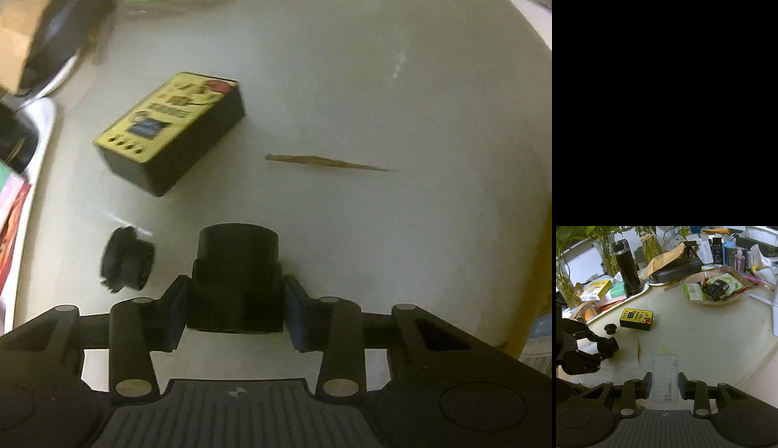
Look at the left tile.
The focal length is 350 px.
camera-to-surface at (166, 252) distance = 21 cm.
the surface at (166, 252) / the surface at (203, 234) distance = 7 cm.
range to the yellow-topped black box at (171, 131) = 18 cm.
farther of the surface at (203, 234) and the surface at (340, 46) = The surface at (340, 46).
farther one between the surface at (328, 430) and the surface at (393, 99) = The surface at (393, 99).
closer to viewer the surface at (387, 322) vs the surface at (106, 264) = The surface at (387, 322).
